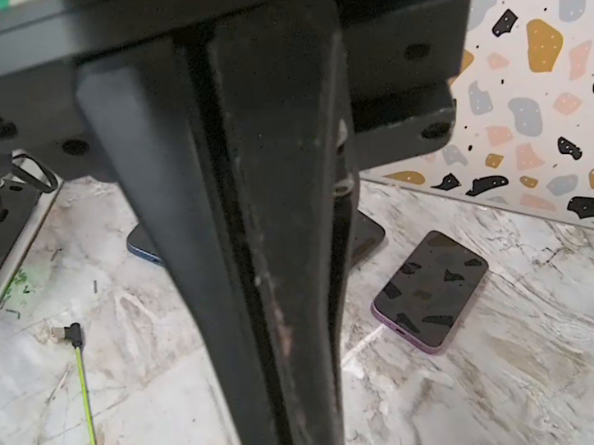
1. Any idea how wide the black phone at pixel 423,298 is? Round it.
About 7 centimeters.
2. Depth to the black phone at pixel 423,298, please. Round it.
About 52 centimeters.
